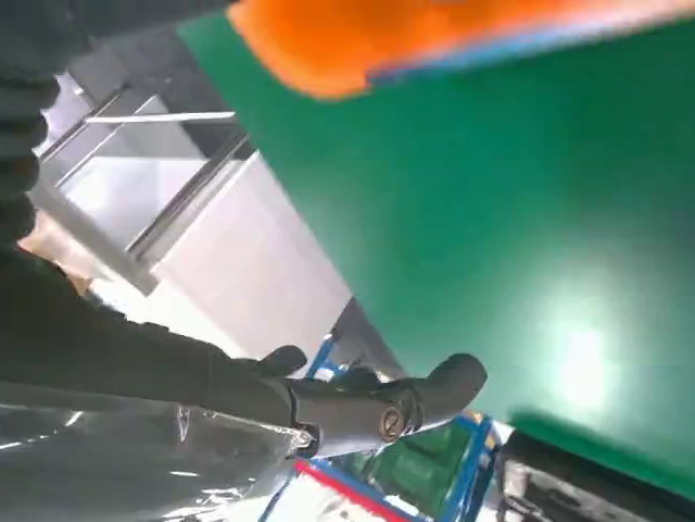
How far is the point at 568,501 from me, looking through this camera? 52.9 centimetres.
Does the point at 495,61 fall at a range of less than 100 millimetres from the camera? No.
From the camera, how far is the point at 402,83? 24.9 centimetres.
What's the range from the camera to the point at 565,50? 19.2 centimetres.
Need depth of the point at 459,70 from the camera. 22.5 centimetres.
